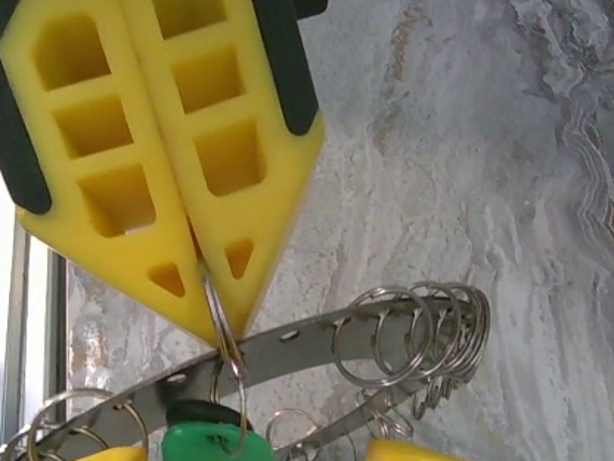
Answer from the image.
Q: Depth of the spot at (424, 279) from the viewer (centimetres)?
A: 26.7
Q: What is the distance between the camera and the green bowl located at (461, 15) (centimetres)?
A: Not found
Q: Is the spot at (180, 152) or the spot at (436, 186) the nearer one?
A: spot at (180, 152)
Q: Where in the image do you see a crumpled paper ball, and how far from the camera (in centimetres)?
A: No crumpled paper ball visible
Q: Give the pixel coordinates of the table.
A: (545, 120)
